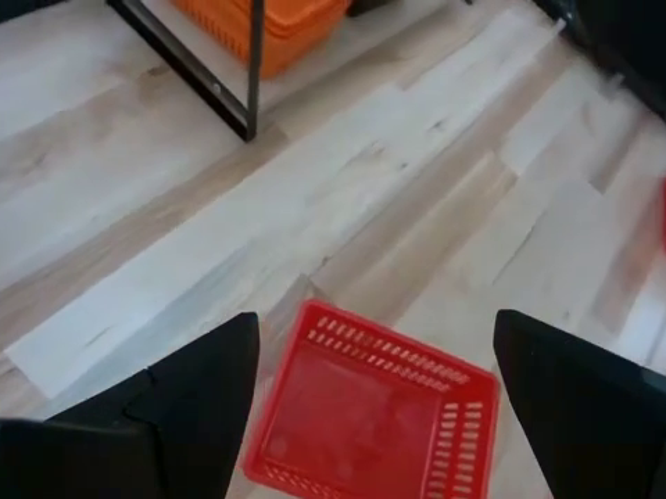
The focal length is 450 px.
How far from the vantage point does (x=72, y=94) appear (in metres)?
0.36

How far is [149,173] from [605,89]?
60.7cm

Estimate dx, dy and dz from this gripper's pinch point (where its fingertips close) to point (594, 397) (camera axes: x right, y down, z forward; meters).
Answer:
(0.030, 0.003, -0.039)

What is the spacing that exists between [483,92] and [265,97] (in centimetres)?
29.2

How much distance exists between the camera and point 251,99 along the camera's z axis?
33.8 cm

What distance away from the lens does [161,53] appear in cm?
40.5

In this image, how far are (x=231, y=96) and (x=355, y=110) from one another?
0.14 metres

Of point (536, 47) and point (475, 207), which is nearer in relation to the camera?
point (475, 207)

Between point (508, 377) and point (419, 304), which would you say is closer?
point (508, 377)

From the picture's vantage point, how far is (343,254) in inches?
15.06

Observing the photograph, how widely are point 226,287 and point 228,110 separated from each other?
164 mm

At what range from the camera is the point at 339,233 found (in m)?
0.39

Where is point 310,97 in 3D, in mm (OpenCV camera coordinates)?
(-22, -149, 441)

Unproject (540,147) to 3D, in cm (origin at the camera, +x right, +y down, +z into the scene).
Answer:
(24.3, -11.9, 52.2)

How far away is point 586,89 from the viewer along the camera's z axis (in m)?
0.60

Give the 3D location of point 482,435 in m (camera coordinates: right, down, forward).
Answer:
(0.100, 0.125, 0.299)

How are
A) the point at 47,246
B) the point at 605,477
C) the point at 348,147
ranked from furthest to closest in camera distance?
the point at 348,147, the point at 47,246, the point at 605,477

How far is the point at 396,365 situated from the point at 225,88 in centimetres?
25.5

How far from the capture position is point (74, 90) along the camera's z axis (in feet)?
1.20

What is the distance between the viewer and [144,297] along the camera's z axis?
0.32m

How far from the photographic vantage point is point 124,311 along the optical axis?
1.022ft

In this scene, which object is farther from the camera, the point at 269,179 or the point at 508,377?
the point at 269,179

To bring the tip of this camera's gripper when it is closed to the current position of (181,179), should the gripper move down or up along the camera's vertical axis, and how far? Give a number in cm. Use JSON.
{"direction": "up", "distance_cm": 7.7}

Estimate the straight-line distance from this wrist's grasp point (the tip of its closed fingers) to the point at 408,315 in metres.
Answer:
0.28

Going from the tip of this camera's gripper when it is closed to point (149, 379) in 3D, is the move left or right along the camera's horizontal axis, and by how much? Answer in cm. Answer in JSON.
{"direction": "left", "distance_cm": 4.0}

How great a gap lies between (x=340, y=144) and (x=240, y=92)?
11.0 centimetres

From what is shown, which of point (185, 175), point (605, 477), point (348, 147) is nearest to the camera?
point (605, 477)
